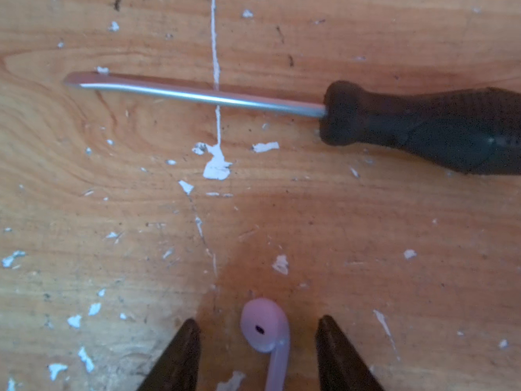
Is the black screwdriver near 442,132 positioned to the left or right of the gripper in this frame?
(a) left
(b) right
b

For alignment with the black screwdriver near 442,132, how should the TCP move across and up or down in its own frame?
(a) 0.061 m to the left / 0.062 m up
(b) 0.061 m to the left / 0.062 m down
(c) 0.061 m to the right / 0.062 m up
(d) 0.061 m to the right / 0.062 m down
c

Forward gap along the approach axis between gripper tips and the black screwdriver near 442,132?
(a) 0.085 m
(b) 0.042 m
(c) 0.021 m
c

